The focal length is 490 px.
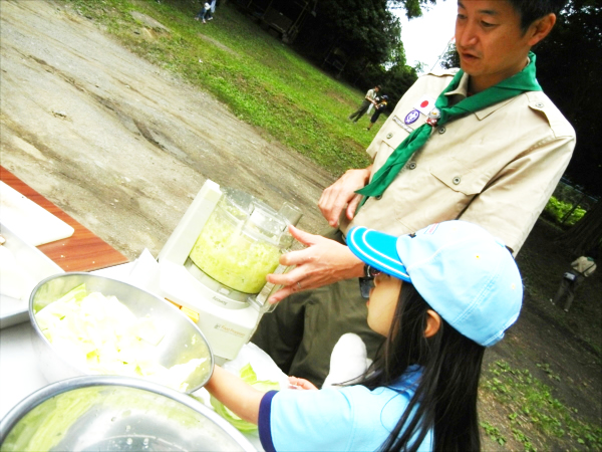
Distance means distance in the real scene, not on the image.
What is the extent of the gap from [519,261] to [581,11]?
7479 mm

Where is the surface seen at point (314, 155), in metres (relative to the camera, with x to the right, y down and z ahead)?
(0.28, -1.49, 10.23)

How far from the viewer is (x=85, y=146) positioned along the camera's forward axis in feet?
15.6

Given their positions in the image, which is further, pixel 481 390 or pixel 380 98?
pixel 380 98

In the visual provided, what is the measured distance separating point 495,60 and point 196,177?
4.32 m

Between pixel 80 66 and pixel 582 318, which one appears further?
pixel 582 318

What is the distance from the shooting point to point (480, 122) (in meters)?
1.90

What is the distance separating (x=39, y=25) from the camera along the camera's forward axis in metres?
7.93

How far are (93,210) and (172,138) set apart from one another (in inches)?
106

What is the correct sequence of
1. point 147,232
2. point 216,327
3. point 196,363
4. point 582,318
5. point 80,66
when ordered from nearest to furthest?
point 196,363, point 216,327, point 147,232, point 80,66, point 582,318

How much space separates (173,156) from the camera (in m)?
5.82

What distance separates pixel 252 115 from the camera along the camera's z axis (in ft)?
32.3

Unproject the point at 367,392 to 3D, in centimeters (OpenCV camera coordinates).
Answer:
(17, 43, 125)

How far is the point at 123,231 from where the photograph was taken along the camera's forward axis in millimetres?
3877

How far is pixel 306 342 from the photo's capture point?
2.02m

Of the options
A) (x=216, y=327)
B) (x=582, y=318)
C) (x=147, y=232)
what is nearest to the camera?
(x=216, y=327)

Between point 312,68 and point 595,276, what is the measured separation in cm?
1641

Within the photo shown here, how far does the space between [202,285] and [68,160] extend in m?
3.44

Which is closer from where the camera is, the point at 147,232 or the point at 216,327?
the point at 216,327

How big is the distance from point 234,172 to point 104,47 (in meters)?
4.23

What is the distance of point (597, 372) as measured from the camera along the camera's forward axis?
801 cm

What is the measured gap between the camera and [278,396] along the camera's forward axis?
1.24 metres

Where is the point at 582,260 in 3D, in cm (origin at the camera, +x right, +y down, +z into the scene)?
(685, 84, 1184)
